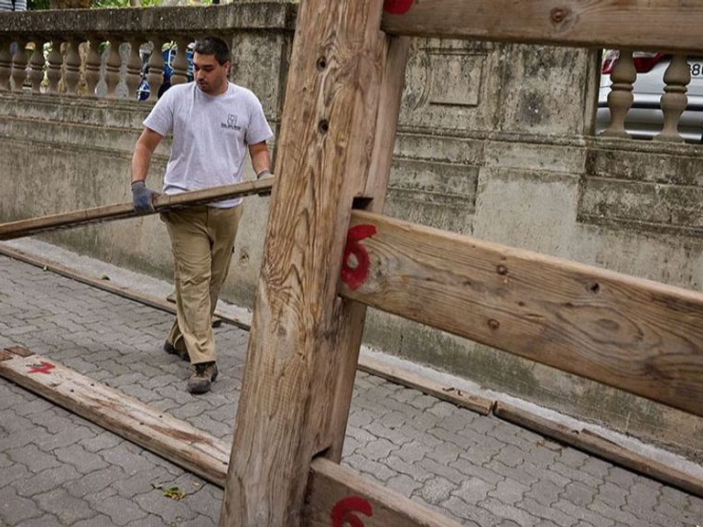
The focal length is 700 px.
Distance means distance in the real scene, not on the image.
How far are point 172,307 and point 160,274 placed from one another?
3.20 ft

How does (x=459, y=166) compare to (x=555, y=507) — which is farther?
(x=459, y=166)

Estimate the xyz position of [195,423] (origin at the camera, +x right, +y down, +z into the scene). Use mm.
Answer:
(-868, 890, 3950)

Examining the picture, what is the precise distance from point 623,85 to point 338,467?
343 cm

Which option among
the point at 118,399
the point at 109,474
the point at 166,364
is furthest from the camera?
the point at 166,364

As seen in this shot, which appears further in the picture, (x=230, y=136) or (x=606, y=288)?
(x=230, y=136)

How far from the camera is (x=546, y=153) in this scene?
4.63m

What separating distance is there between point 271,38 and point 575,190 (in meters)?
2.91

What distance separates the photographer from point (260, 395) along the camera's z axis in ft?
7.17

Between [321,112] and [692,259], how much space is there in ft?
9.81

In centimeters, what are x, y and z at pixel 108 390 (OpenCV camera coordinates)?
(-136, 71, 400)

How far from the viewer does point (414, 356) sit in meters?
5.15

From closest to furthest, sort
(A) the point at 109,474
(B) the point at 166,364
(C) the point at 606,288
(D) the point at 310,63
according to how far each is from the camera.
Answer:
(C) the point at 606,288 → (D) the point at 310,63 → (A) the point at 109,474 → (B) the point at 166,364

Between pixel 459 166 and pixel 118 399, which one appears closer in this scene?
pixel 118 399

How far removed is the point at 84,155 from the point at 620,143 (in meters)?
5.31

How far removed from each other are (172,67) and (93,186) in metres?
1.53

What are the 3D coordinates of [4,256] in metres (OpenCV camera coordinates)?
(-3.50, -0.07, 7.23)

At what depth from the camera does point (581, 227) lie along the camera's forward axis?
4.51m

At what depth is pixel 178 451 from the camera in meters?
3.39

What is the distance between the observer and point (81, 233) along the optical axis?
7432 mm

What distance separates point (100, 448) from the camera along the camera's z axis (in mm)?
3507

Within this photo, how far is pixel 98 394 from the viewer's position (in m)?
3.93

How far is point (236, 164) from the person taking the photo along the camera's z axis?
466 centimetres
